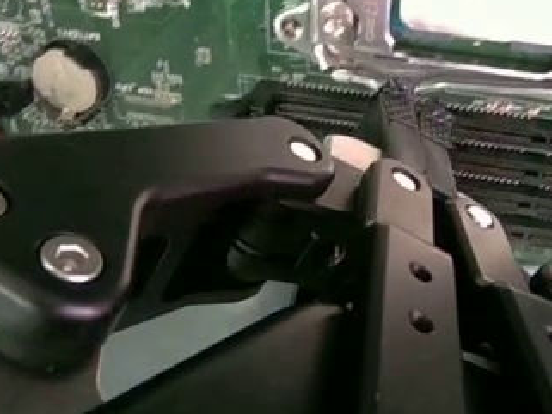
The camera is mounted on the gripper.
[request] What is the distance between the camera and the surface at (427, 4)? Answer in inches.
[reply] 5.9 inches
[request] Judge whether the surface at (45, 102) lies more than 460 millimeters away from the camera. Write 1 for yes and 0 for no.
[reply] 0
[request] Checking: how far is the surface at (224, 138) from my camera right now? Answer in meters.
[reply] 0.106 meters
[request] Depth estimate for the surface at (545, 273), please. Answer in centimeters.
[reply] 11.6 centimeters
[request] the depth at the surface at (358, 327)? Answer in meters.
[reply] 0.081 meters
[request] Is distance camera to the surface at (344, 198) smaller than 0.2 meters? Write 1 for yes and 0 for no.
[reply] 1
